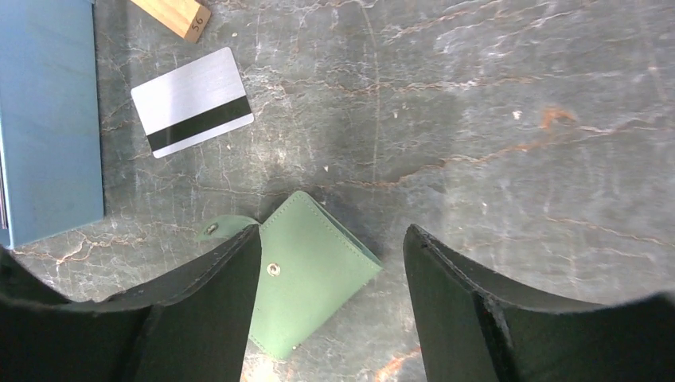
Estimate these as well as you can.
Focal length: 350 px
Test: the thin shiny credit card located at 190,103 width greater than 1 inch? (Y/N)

Y

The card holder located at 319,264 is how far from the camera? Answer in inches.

Depth: 8.9 inches.

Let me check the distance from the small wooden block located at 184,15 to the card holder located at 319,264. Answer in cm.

That's roughly 18.4 centimetres.

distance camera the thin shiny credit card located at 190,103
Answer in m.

I'd estimate 0.244 metres.

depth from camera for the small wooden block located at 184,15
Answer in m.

That's 0.221 metres.

